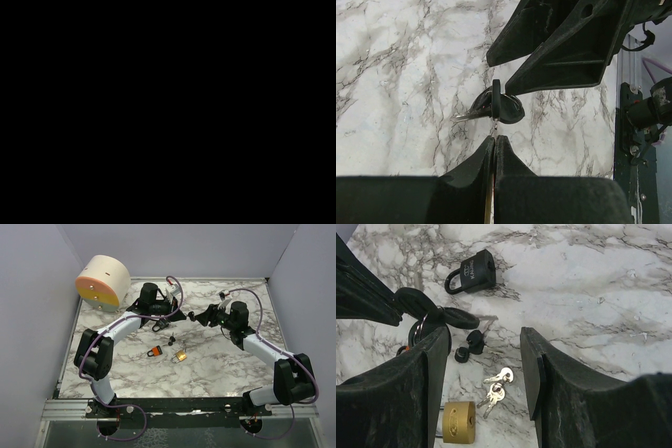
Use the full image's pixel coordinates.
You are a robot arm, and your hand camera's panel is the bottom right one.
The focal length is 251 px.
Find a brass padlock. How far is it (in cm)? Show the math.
Location: (458, 422)
Edges: (442, 421), (475, 422)
Span in pixels = √((475 - 442)² + (422 - 421)²) = 33 px
Physical span ≈ 4.3 cm
Depth = focal length × physical span / span in pixels = 251 × 4.3 / 33 = 32.7 cm
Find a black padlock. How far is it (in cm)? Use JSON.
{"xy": [472, 271], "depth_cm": 36.4}
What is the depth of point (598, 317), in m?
0.284
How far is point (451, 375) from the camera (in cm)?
35.4
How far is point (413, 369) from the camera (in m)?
0.086
